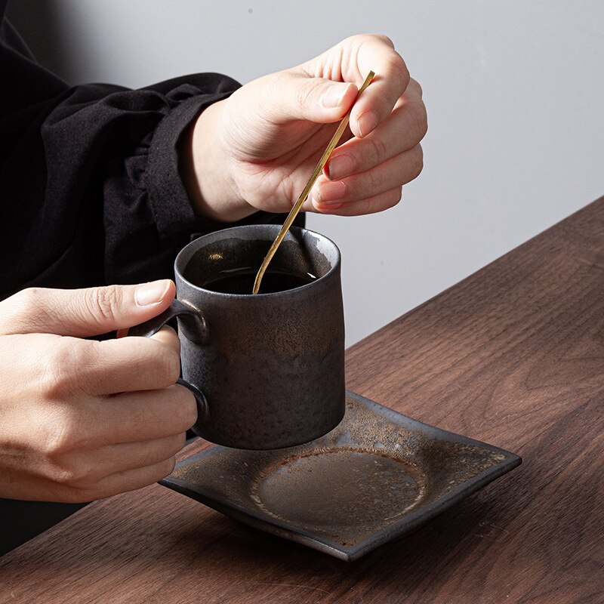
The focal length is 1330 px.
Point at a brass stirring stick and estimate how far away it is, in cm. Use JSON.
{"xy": [307, 189], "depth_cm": 63.8}
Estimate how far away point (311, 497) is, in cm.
63.2
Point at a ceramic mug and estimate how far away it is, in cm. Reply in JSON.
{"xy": [260, 339], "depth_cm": 58.5}
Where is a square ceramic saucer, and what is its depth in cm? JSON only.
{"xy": [345, 479], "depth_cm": 64.4}
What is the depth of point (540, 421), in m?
0.68
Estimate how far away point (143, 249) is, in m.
0.88
